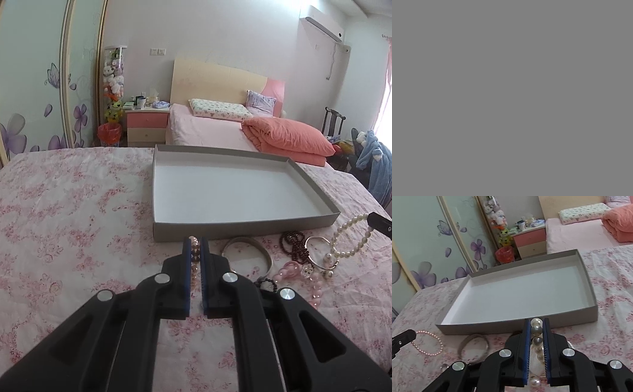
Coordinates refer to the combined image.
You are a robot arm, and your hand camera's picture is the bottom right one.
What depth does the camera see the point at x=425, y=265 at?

114 cm

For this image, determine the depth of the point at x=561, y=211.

172 cm

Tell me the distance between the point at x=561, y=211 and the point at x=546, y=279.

181 cm

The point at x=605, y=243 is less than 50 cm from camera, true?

No

